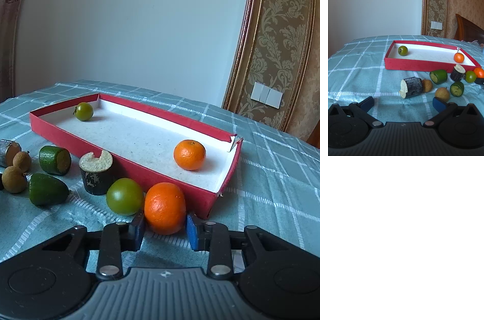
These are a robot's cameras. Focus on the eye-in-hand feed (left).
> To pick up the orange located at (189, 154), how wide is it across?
Around 4.2 centimetres across.
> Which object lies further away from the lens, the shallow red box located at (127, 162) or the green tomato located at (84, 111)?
The green tomato is the farther one.
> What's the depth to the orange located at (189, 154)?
The camera is 24.1 centimetres from the orange located at (189, 154).
